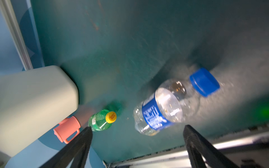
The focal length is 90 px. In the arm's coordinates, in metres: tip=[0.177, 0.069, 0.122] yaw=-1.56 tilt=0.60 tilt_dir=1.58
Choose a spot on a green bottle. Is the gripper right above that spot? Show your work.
Green bottle: at (100, 120)
Going straight down, the gripper lands at: (157, 97)
Offset right in the picture ≈ -0.174 m
Offset up in the picture ≈ -0.164 m
Picture right, in the arm's axes = (cos(yaw), sin(yaw)) = (cos(-1.56), sin(-1.56)) = (0.011, -1.000)
Picture up, in the arm's axes = (-sin(yaw), cos(yaw)) = (1.000, 0.011)
Move = offset right · picture right + offset up · picture up = -0.174 · (0.011, -1.000) + (-0.164) · (1.000, 0.011) = (-0.166, 0.172) m
Goal = tip + move = (0.177, 0.069) + (-0.166, 0.172) = (0.011, 0.241) m
Distance to move = √((-0.166)² + 0.172²) = 0.239 m
Lined up (within 0.02 m)? 0.239 ≥ 0.02, so no
